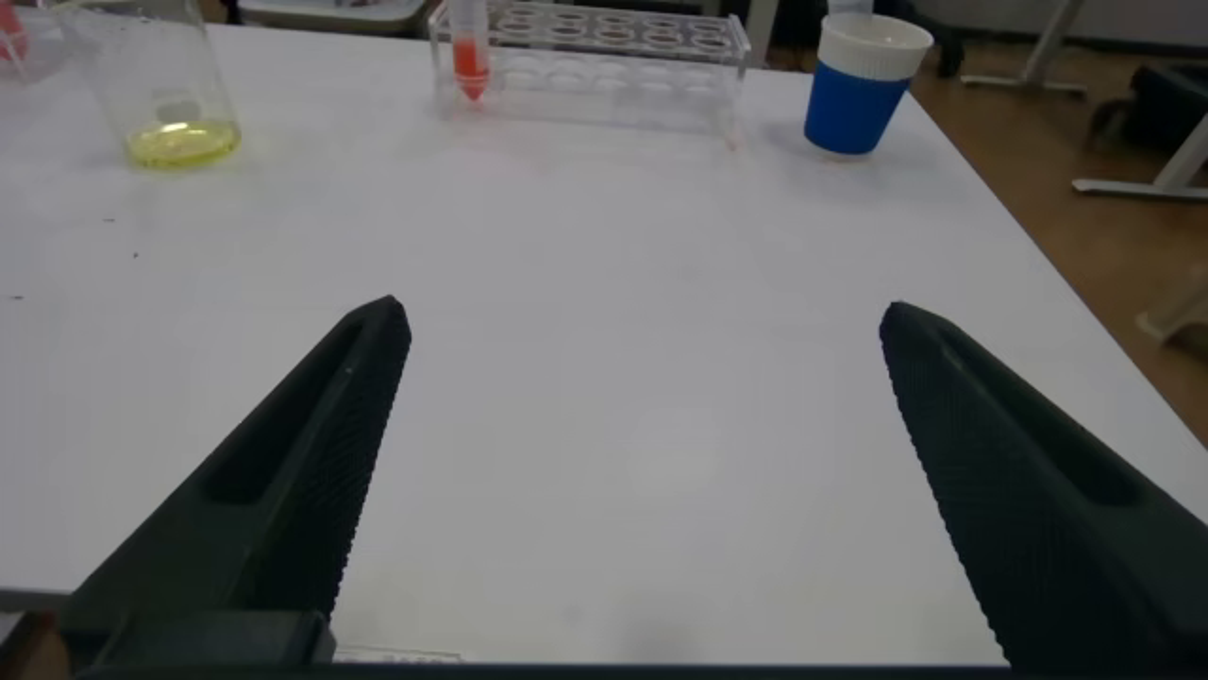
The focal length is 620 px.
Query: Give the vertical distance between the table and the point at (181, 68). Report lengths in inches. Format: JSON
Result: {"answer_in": 2.6}
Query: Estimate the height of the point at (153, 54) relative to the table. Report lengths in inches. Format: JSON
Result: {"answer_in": 3.0}
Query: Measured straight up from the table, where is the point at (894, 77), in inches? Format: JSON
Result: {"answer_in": 2.8}
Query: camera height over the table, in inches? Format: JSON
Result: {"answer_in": 8.9}
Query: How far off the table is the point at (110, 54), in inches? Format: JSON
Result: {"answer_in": 3.0}
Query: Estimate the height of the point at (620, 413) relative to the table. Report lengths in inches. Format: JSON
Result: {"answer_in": 0.0}
